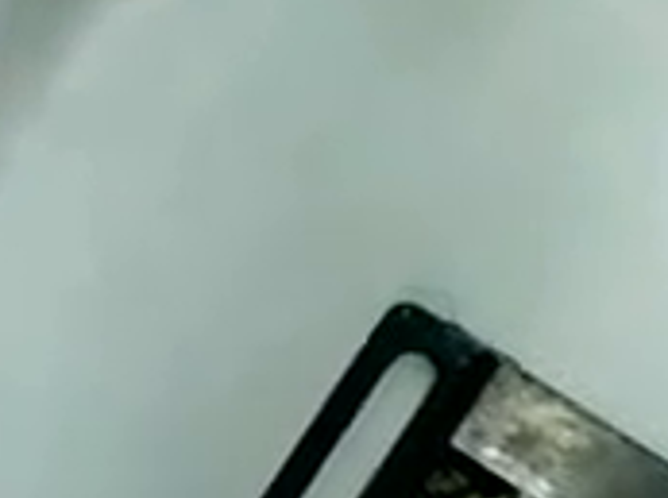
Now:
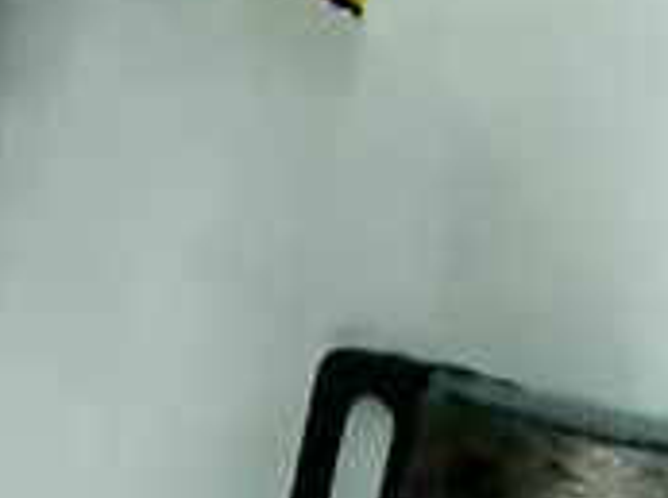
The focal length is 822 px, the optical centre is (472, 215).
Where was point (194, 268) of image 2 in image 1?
[289, 177]
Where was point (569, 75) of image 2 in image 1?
out of view
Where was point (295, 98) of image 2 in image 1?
[437, 64]
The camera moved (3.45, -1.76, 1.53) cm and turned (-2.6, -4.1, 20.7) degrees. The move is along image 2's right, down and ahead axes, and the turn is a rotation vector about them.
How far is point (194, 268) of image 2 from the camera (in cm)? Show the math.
In image 1: (289, 177)
Lens distortion: too large to triangulate
Depth by eye ≈ 19.9 cm
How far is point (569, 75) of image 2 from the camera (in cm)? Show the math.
In image 1: out of view, so can't triangulate
Depth by eye ≈ 19.6 cm
